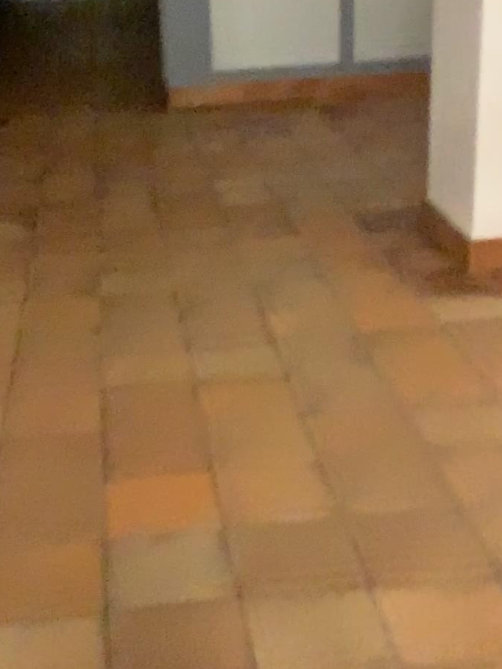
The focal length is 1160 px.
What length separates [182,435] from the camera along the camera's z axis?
2.91m

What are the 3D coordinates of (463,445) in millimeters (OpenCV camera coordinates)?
(510, 267, 2826)

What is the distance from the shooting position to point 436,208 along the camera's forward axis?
415cm

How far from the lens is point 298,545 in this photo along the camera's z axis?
2437mm

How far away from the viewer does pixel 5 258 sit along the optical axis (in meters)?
4.22

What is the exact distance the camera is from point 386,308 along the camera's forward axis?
3681 millimetres

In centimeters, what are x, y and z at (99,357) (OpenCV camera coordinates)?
(-44, 7, 336)

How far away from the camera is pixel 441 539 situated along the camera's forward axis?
2451mm

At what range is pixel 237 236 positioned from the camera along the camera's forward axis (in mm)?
4391

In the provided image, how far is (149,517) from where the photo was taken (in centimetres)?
254

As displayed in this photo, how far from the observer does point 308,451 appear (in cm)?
282
